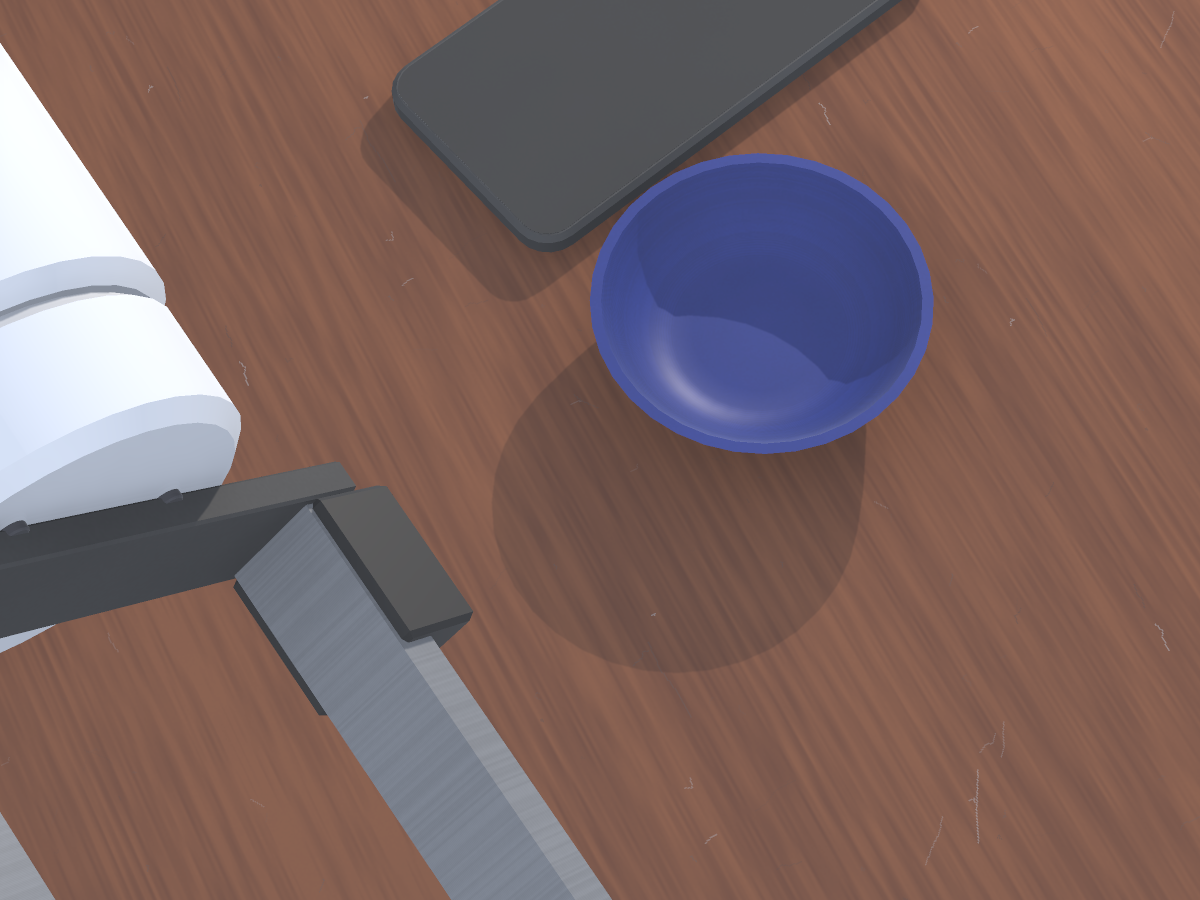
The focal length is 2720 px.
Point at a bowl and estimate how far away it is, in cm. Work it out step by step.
Pixel: (761, 303)
Opposite edges: (591, 292), (932, 314)
Size in pixels = sqrt((932 - 591)^2 + (314 - 292)^2) = 342 px
Actual size: about 9.1 cm
Depth = focal length * actual size / size in pixels = 2720 * 9.1 / 342 = 72.4 cm
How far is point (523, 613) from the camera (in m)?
0.708
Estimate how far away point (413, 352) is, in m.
0.742
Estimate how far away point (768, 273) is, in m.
0.746
